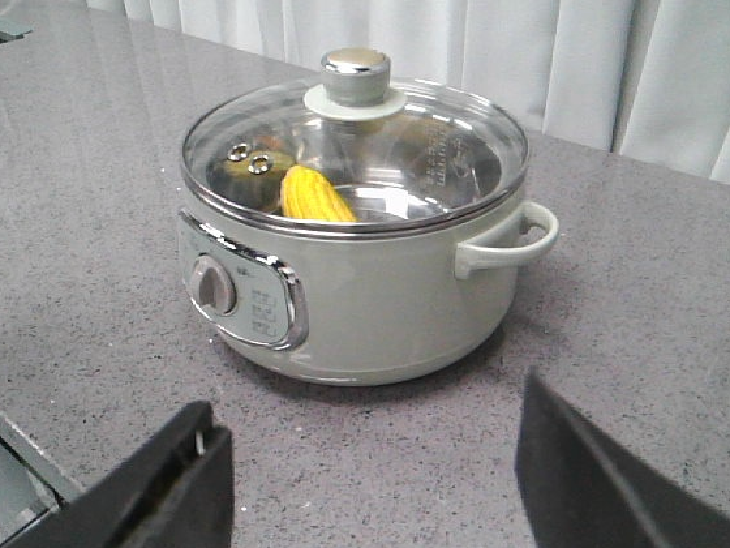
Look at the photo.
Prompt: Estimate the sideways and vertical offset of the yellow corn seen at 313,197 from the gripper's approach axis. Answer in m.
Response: Left 0.039 meters, then down 0.047 meters

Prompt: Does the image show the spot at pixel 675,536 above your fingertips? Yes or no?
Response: No

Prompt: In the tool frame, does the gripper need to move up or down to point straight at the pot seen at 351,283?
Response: Down

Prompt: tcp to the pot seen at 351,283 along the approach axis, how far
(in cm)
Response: About 24.2 centimeters

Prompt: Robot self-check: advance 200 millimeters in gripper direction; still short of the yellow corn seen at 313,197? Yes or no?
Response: Yes

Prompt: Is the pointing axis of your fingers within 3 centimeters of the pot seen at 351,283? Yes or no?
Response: No

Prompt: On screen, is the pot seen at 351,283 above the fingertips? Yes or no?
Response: Yes

